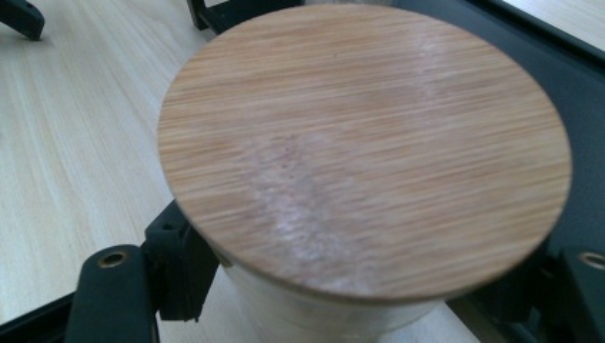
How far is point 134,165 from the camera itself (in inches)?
6.65

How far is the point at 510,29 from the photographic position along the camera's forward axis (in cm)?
23.5

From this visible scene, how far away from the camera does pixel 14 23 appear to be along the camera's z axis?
0.213 metres

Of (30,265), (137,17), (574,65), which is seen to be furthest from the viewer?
(137,17)

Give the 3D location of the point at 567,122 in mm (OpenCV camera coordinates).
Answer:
(157, -29, 182)

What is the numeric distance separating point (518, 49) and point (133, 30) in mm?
286

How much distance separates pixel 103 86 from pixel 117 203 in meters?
0.093

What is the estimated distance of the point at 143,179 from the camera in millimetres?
164

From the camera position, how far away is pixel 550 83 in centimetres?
20.1

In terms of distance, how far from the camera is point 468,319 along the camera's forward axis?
131mm

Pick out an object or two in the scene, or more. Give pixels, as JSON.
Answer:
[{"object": "round bamboo lid", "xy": [364, 150]}]

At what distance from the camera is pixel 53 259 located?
140mm

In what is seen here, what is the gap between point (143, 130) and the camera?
0.598ft

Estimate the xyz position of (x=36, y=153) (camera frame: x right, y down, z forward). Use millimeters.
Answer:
(-148, -10, 172)

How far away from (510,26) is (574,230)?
0.171 metres

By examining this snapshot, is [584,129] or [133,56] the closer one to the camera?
[584,129]

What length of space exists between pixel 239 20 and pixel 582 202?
0.776 ft
